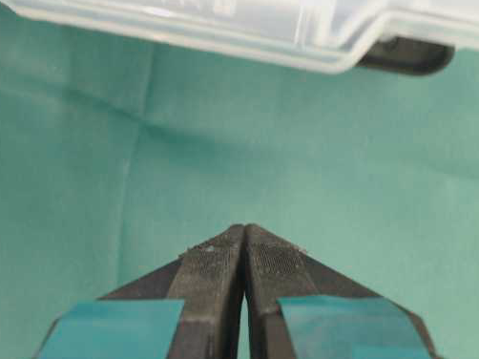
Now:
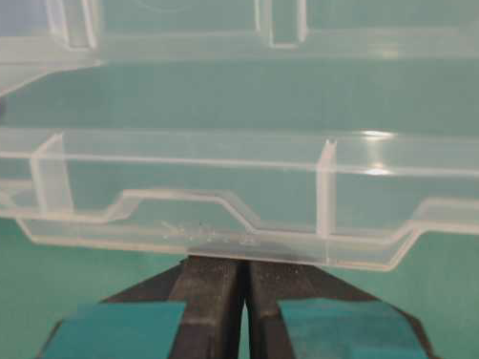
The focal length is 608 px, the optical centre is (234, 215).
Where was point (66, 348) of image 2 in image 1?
on the gripper
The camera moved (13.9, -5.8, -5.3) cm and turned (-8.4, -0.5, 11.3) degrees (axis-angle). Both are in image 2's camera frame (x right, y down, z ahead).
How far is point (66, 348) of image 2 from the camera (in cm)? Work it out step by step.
Same point in image 1: it moves with the camera, so can't triangulate
Depth by eye ≈ 7.6 cm
